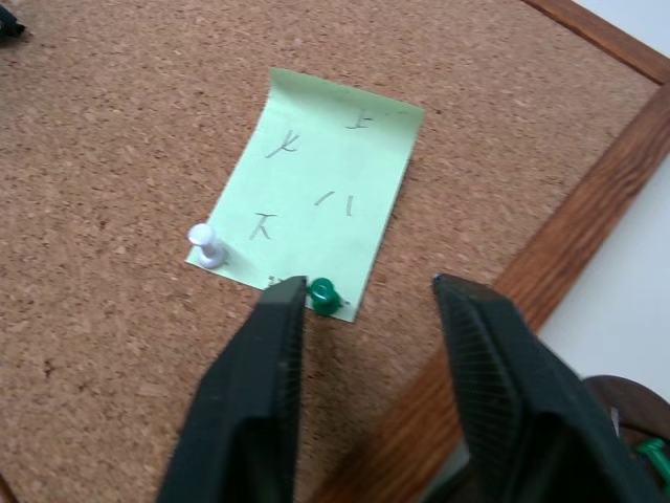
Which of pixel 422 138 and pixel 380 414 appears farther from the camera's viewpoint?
pixel 422 138

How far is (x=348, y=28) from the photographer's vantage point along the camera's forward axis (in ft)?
0.559

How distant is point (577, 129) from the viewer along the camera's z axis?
0.159m

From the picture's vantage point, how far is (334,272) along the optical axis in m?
0.120

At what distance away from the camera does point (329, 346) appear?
11.1 cm

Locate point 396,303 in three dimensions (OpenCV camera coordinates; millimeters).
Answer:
(19, 14, 119)

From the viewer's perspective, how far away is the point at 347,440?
10.1 centimetres

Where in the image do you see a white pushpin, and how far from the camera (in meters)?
(207, 246), 0.109 meters

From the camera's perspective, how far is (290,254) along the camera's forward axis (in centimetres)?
12.1

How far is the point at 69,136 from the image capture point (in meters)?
0.131

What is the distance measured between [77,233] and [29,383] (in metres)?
0.042

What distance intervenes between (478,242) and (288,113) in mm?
78

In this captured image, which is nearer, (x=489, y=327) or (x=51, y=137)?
(x=489, y=327)

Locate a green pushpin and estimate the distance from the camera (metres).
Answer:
(322, 297), 0.107 metres

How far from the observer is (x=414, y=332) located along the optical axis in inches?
4.53

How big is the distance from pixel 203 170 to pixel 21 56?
8.3cm

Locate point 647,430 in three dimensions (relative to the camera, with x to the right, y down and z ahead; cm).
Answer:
(8.5, 4.7, 10.9)

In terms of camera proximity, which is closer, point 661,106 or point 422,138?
point 422,138

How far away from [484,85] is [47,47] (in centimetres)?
16.5
